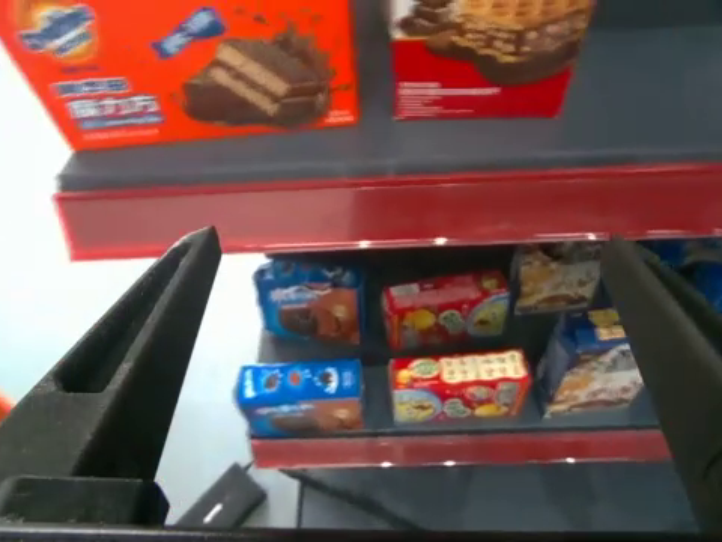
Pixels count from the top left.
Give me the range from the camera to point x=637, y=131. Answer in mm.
270mm or so.
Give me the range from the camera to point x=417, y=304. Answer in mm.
603mm or so.
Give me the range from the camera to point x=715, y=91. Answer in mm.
293mm or so.
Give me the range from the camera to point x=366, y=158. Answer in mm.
259mm or so.
